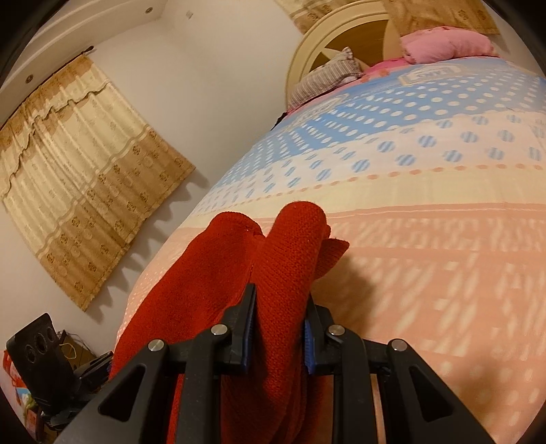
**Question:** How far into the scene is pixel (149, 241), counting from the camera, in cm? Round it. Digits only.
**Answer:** 147

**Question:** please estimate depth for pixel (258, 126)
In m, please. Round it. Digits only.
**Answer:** 2.14

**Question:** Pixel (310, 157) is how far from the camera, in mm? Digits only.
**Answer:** 444

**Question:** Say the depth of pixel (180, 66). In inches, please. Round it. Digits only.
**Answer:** 58

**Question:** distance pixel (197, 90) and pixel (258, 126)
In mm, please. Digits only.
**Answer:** 814

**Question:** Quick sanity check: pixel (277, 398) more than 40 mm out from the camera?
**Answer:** yes

